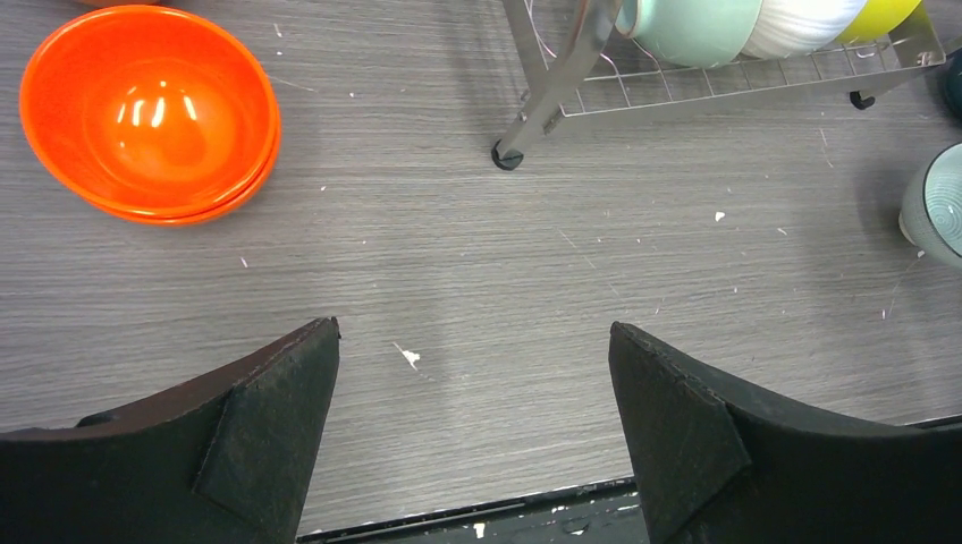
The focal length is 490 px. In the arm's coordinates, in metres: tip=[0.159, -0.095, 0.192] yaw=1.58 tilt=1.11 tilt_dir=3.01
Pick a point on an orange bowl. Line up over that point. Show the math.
Orange bowl: pixel (151, 118)
Spot straight below the gripper: (401, 360)
Offset right in the image ≈ -0.147 m
Offset up in the image ≈ 0.126 m
Image right, in the arm's axes = (cos(yaw), sin(yaw)) = (cos(1.58), sin(1.58)) = (-0.009, 1.000)
Image up, in the arm's axes = (-sin(yaw), cos(yaw)) = (-1.000, -0.009)
Move = offset right × image right + offset up × image up = -0.147 × (-0.009, 1.000) + 0.126 × (-1.000, -0.009) = (-0.125, -0.148) m
New position = tip + move = (0.159, -0.095) + (-0.125, -0.148) = (0.034, -0.243) m
Length of the move = √((-0.125)² + (-0.148)²) = 0.194 m
Lined up before moving (within 0.02 m)? 0.194 ≥ 0.02, so no
